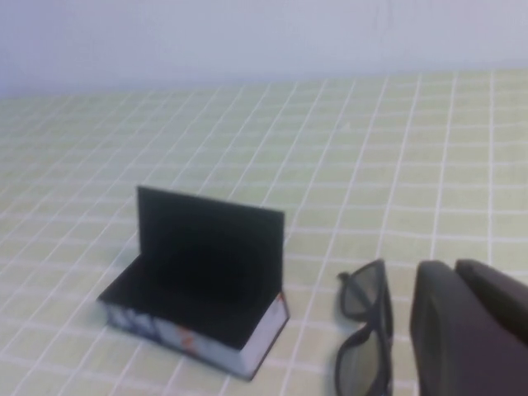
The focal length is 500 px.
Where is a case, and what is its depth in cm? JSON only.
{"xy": [206, 289], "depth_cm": 44.9}
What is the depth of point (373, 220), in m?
0.540
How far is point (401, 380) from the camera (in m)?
0.384
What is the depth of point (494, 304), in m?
0.096
